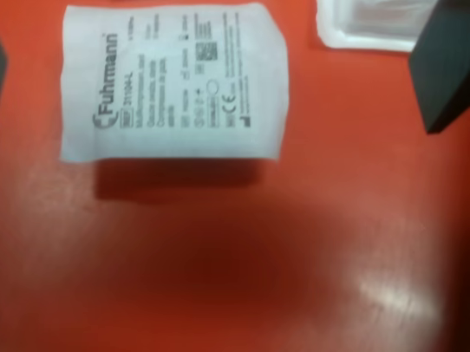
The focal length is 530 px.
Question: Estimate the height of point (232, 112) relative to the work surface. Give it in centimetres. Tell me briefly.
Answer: Its height is 2.9 centimetres.

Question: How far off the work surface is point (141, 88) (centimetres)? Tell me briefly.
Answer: Its height is 3.1 centimetres.

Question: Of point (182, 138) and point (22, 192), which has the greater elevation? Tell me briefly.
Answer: It's point (182, 138).

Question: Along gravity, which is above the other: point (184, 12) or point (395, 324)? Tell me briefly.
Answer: It's point (184, 12).

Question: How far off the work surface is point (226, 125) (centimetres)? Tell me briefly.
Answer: It's 2.9 centimetres up.

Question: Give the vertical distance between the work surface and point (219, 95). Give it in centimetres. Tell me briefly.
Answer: It's 3.0 centimetres up.

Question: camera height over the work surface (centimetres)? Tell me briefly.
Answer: It's 20.5 centimetres up.

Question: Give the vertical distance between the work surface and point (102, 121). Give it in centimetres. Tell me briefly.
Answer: Its height is 2.9 centimetres.

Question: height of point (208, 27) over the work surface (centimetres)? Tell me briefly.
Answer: Its height is 2.9 centimetres.

